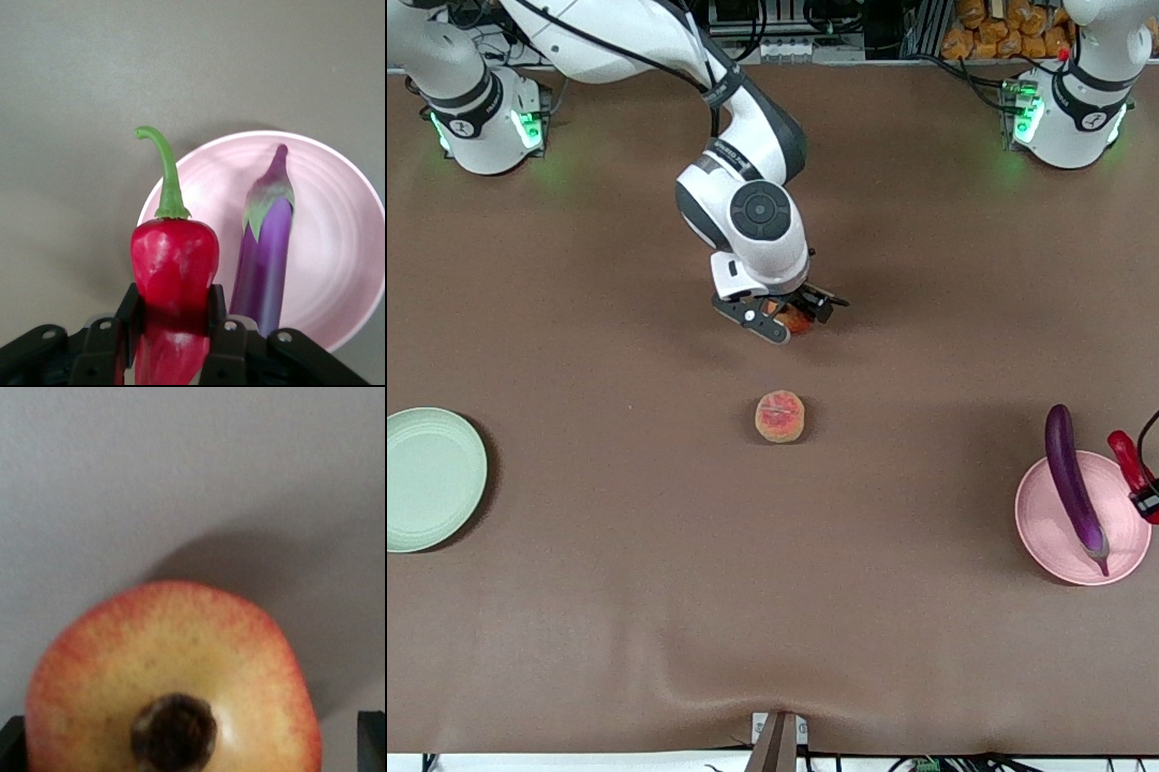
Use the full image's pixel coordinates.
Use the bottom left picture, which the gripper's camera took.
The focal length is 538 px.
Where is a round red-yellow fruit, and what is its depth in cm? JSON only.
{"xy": [173, 733], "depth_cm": 10.8}
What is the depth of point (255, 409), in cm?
15.2
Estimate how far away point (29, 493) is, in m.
0.157
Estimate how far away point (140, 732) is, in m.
0.106
